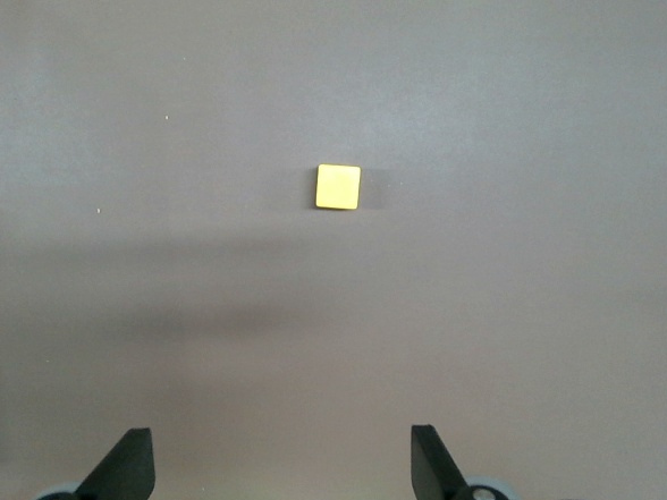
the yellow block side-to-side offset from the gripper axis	0.046m to the right
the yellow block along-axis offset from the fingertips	0.386m
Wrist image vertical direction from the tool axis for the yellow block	up
